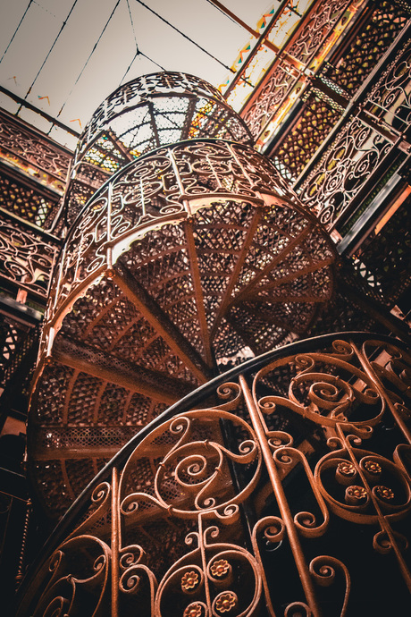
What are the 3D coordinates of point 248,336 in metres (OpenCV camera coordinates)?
(0.48, 0.31, 4.75)

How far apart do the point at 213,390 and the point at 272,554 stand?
3.92ft

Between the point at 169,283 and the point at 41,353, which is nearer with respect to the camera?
the point at 41,353

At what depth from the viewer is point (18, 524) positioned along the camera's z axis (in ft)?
11.6

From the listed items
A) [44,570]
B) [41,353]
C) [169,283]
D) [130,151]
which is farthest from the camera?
[130,151]

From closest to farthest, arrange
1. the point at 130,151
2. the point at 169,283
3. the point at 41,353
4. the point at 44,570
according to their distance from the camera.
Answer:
1. the point at 44,570
2. the point at 41,353
3. the point at 169,283
4. the point at 130,151

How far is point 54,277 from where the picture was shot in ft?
14.3

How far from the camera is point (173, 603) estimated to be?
117 inches

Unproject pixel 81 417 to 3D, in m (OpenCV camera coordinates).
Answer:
(-1.11, 0.97, 3.81)

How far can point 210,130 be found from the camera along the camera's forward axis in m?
6.71

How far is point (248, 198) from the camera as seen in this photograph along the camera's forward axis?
3541 mm

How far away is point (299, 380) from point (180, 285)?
211 cm

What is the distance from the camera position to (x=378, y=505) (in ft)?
5.47

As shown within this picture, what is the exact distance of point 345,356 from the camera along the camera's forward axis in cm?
248

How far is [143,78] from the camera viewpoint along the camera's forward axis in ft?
21.3

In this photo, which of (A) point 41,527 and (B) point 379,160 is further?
(B) point 379,160

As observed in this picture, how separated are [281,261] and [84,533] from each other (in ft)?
9.73

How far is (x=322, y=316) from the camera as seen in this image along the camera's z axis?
4422mm

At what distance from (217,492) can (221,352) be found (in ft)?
5.94

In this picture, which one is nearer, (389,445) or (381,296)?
(389,445)

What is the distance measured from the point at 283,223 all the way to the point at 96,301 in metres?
1.93

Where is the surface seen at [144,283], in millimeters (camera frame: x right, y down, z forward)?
(-560, -225, 3898)

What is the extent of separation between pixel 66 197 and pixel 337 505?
198 inches
